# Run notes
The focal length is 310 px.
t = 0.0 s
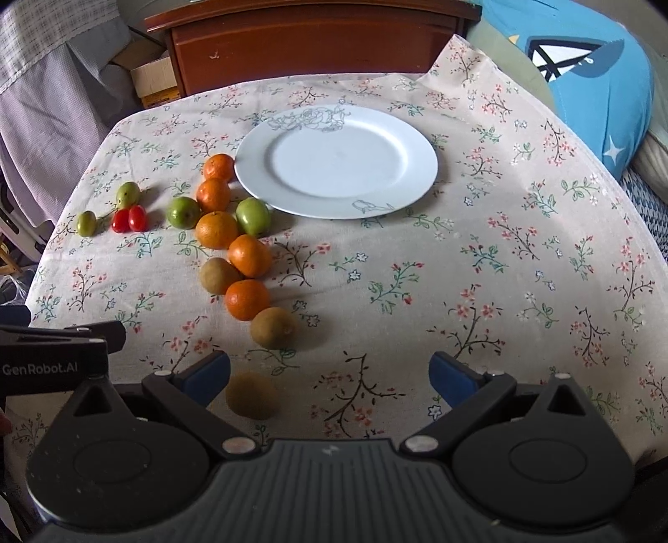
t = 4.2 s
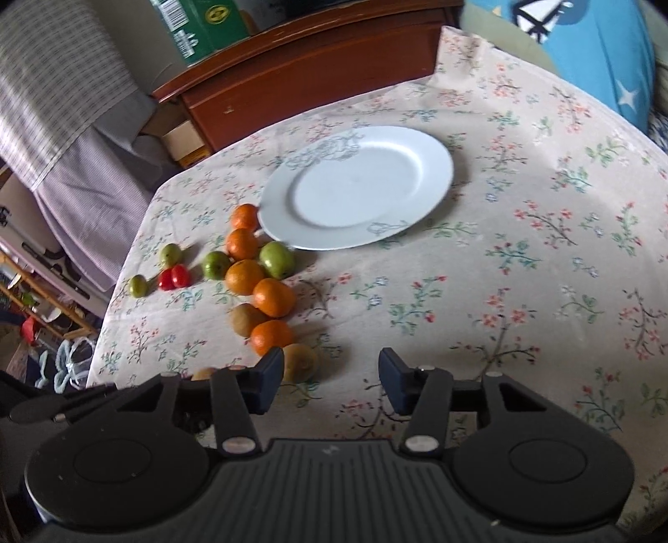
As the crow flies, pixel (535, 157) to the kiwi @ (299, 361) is 303 mm.
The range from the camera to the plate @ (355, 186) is 306 mm.
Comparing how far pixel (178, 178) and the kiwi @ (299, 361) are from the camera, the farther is pixel (178, 178).
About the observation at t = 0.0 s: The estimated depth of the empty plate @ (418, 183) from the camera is 268 mm.
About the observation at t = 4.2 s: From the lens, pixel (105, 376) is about 267 mm away.
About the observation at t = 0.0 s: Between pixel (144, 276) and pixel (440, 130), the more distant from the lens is pixel (440, 130).
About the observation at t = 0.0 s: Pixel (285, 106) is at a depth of 373 mm.
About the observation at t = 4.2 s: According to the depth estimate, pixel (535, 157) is 254 mm from the camera.
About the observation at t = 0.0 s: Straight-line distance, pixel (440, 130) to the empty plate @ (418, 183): 139 mm.
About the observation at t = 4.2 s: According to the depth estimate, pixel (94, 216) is 555 mm from the camera.
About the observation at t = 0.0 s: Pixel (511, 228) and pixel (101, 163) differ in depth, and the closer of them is pixel (511, 228).
